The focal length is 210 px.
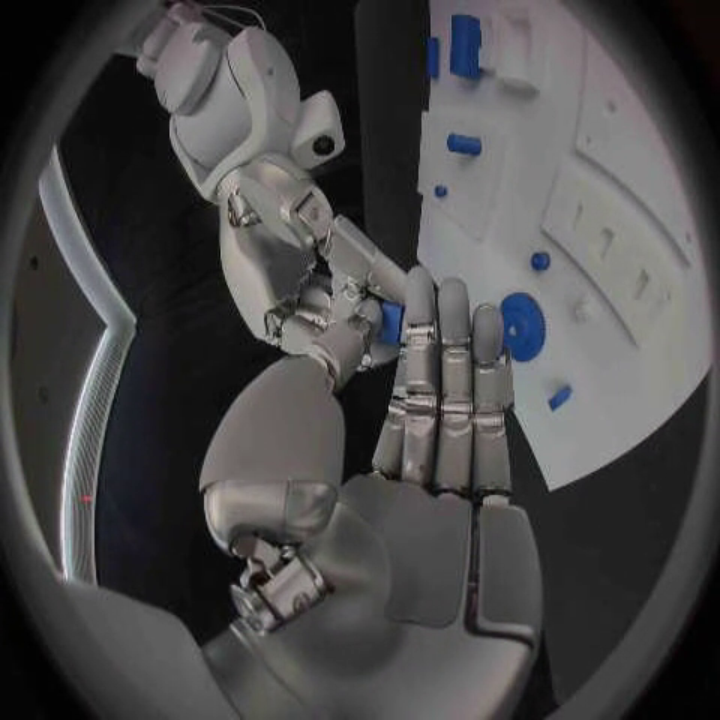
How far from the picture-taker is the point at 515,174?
0.135 m

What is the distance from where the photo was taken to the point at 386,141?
0.370m

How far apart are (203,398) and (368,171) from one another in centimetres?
86.5

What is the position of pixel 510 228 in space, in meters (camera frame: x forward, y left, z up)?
(0.166, -0.154, 0.110)

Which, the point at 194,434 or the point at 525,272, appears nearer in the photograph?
the point at 525,272

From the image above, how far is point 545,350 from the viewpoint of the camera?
0.160 metres

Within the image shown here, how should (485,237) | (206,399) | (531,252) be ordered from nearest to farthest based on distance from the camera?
1. (531,252)
2. (485,237)
3. (206,399)

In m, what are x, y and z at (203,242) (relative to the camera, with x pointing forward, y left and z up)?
(1.024, 1.057, 0.621)

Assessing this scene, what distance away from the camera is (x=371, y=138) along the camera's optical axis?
0.430 metres

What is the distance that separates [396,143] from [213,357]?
915mm

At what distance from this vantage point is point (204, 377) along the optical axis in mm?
706

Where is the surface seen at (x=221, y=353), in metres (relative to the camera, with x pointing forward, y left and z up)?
(0.774, 0.623, 0.024)

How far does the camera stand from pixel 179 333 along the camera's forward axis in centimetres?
87.9

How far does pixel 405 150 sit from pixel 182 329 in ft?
4.175

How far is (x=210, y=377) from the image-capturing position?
706 millimetres

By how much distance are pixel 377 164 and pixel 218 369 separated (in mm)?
824

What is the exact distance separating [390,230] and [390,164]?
5.71 inches

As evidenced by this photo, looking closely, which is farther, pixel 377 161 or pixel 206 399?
pixel 206 399

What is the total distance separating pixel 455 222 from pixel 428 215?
81mm

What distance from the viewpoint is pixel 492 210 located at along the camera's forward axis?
17.9 centimetres

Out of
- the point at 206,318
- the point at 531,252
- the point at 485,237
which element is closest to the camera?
the point at 531,252

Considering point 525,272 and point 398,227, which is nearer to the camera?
point 525,272

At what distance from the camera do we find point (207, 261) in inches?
43.49
